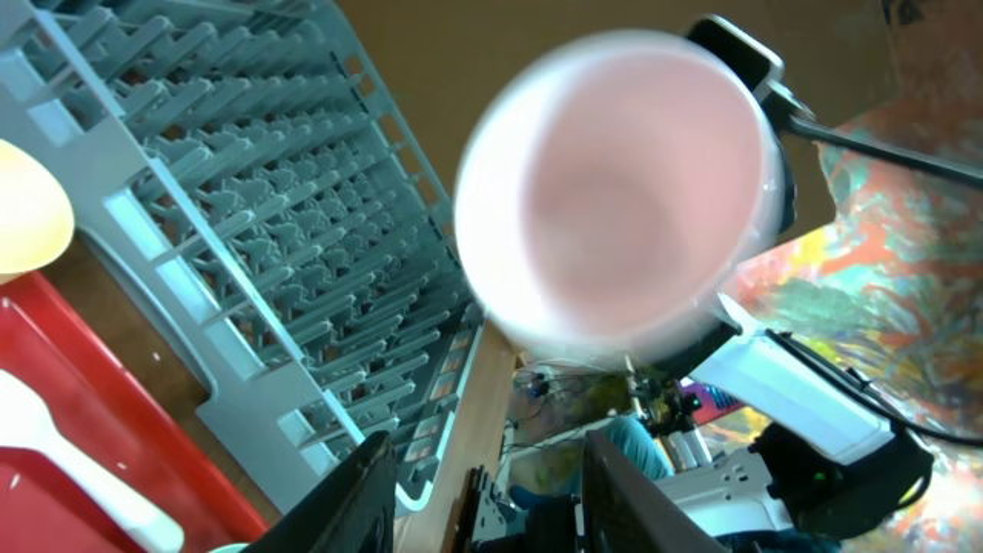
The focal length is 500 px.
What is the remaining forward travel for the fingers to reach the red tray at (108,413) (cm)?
17.2 cm
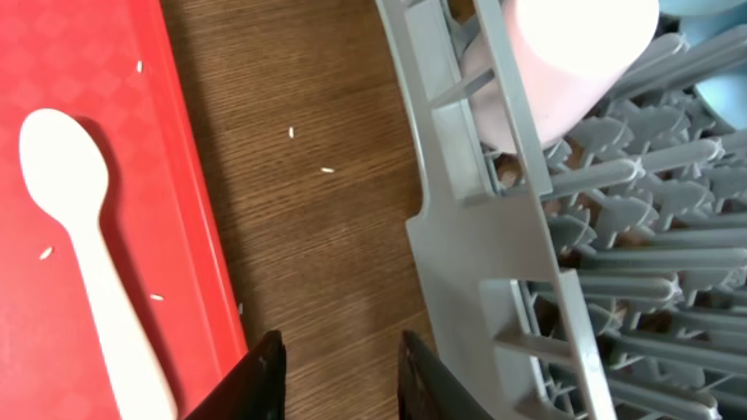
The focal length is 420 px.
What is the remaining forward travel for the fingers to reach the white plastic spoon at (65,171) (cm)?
10.8 cm
